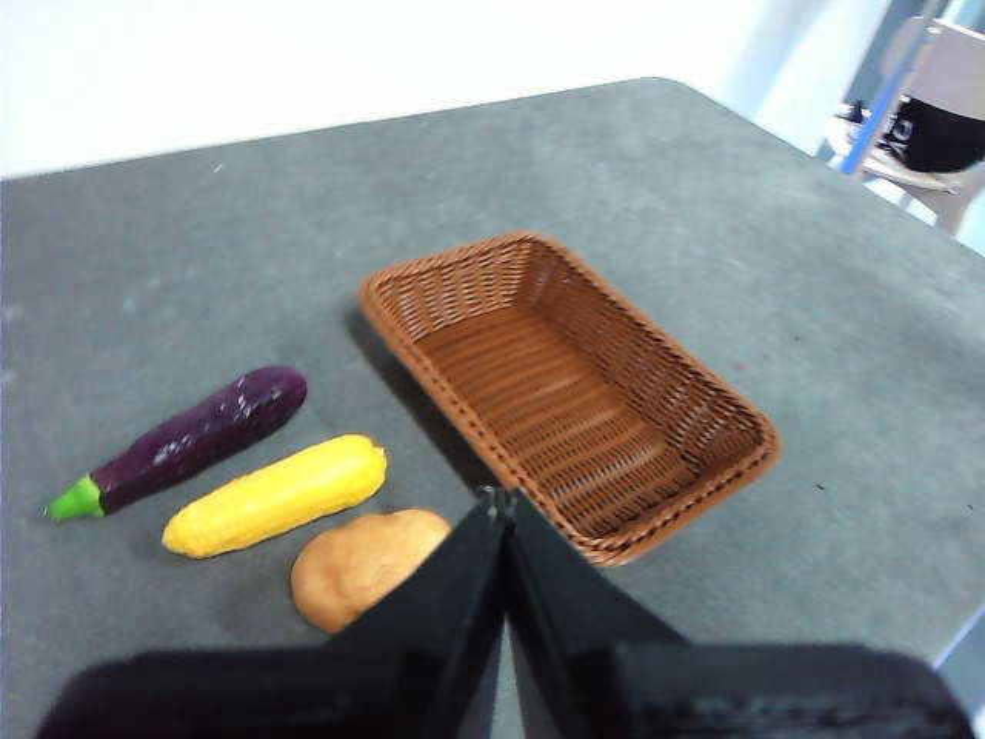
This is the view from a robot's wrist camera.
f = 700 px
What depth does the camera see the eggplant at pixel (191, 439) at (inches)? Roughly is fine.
18 in.

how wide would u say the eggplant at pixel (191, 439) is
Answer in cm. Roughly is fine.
4 cm.

